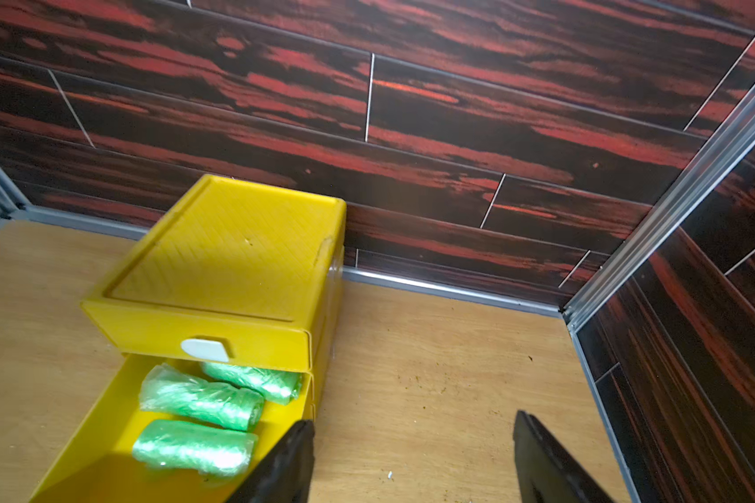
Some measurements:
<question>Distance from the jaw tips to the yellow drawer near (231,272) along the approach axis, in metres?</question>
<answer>About 0.198 metres, forward only.</answer>
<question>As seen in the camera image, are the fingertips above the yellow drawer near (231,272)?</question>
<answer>No.</answer>
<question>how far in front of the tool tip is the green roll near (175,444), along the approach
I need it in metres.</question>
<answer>0.118 metres in the pointing direction.</answer>
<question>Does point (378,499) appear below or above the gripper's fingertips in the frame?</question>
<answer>In the frame, point (378,499) is below the gripper's fingertips.</answer>
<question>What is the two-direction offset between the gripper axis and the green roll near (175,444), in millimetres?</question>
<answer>To line the gripper up with the green roll near (175,444) in its own frame, it should move 224 millimetres left and 184 millimetres down.</answer>
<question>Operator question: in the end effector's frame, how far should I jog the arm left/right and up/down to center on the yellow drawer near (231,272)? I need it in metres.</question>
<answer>The sideways and vertical offset from the gripper's axis to the yellow drawer near (231,272) is 0.178 metres left and 0.052 metres down.</answer>
